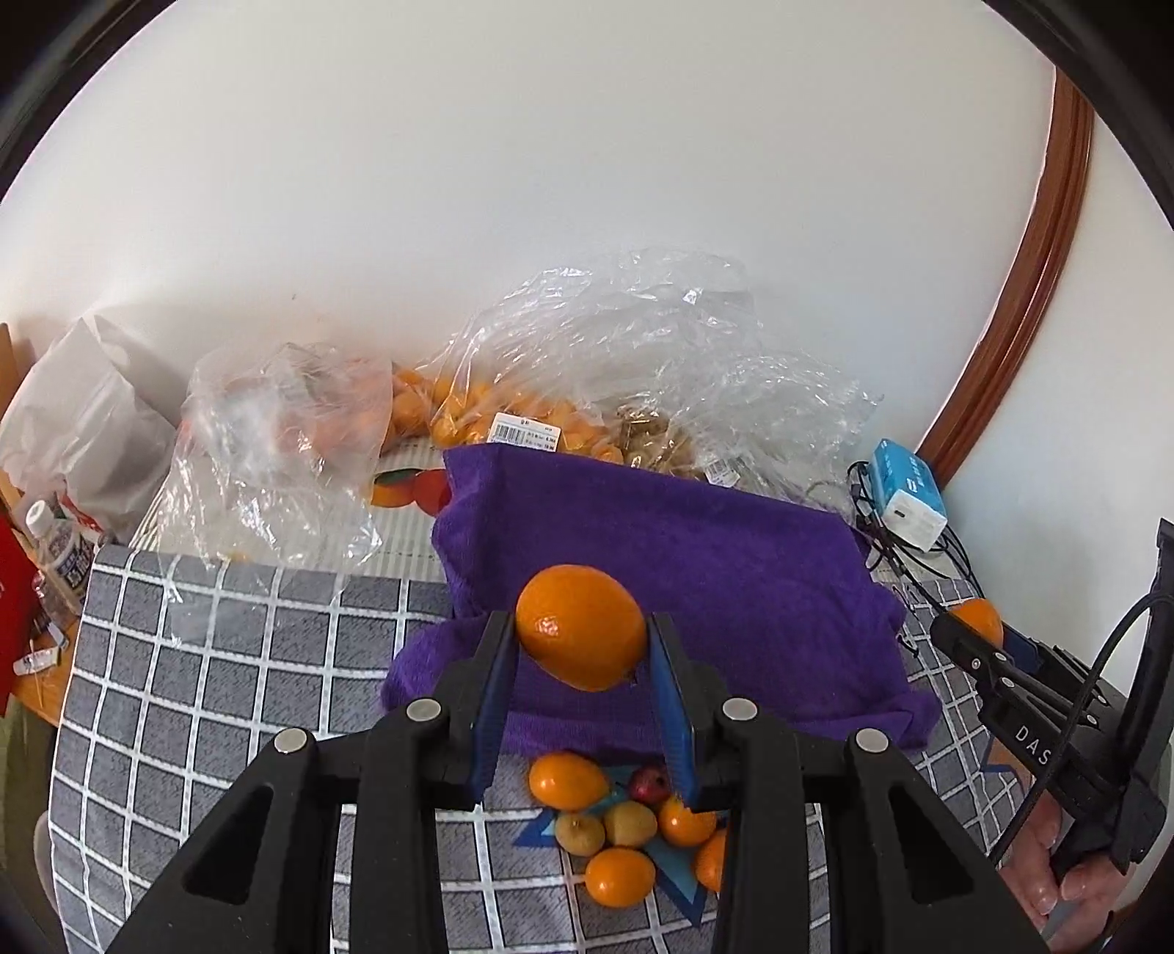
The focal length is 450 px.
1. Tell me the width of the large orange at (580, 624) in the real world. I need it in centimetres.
The large orange at (580, 624): about 3.6 cm.
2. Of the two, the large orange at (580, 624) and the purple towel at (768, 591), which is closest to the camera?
The large orange is closer to the camera.
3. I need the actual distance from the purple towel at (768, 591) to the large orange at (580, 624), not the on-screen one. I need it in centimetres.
27.4 cm or so.
